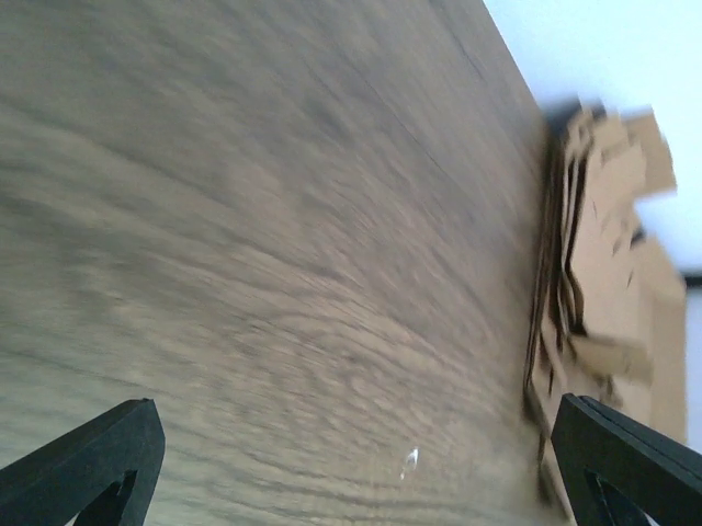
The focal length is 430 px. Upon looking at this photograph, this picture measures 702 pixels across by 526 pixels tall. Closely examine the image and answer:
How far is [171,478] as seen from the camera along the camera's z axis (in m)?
0.17

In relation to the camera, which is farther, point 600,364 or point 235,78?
point 600,364

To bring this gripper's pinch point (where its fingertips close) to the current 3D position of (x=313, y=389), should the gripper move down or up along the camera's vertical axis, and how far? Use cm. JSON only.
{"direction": "down", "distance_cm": 3.2}

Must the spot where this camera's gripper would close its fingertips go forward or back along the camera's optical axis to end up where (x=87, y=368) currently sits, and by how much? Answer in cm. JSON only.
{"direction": "forward", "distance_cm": 6.2}

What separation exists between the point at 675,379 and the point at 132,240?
0.92 metres

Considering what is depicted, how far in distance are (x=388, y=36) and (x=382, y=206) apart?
5.20 inches

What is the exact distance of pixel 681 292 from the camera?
0.82 metres

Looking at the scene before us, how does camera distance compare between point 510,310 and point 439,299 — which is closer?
point 439,299

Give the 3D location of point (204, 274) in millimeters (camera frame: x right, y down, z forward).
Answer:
(-68, 3, 194)

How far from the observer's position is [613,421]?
0.08m

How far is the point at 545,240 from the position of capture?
496 mm

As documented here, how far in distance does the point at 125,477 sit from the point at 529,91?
56.9 cm

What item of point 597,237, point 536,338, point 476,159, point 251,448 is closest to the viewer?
point 251,448

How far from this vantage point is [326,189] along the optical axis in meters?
0.26

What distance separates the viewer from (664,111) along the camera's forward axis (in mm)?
537

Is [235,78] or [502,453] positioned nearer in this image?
[235,78]

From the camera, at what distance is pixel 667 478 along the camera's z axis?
6.1 centimetres

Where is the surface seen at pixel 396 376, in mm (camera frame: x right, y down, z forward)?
(27, 73, 287)

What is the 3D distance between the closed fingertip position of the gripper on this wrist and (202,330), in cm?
11.8

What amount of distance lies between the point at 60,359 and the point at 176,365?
0.139ft

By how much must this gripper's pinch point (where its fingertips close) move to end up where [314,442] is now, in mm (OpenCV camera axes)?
(-23, 60, 136)

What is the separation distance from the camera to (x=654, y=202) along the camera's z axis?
68.6cm

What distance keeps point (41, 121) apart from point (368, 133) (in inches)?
7.29

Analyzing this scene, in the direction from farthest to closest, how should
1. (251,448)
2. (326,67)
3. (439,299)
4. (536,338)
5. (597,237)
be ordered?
(597,237), (536,338), (439,299), (326,67), (251,448)

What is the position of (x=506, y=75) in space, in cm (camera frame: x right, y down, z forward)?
(16.7, -21.2, 47.2)

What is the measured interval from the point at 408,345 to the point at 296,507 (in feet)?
0.41

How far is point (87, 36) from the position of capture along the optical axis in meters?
0.17
